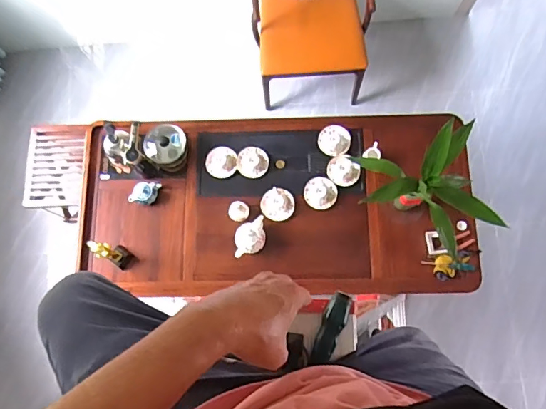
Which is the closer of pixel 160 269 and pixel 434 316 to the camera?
pixel 160 269

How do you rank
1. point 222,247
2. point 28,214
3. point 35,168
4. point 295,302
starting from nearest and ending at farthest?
point 295,302 < point 222,247 < point 35,168 < point 28,214

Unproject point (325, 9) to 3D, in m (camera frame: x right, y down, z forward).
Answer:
(0.254, -0.944, 2.231)

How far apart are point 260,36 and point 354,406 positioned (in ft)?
7.046

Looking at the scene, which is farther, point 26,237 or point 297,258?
point 26,237

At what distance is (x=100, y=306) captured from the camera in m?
0.594

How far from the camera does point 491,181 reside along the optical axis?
246.1cm

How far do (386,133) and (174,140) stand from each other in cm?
85.6

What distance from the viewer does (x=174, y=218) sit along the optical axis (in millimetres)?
1873

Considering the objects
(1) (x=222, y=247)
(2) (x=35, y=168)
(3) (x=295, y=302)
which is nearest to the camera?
(3) (x=295, y=302)

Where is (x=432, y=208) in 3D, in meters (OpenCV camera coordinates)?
(0.516, 0.013, 1.492)

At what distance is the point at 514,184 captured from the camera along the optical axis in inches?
96.09

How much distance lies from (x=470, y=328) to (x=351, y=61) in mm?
1480

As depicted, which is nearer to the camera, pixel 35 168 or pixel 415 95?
pixel 35 168

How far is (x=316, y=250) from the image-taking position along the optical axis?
5.917 feet

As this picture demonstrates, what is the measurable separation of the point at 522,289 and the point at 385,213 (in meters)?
1.021

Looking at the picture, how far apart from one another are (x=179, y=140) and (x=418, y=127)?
37.62 inches

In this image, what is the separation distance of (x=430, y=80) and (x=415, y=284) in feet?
4.406

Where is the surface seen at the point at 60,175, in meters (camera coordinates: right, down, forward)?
(-1.131, -0.154, 2.458)

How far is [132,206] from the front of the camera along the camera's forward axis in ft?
6.163

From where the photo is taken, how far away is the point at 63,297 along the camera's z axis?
0.580 m

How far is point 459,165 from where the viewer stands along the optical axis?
6.184 feet

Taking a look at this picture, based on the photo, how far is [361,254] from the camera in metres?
1.797
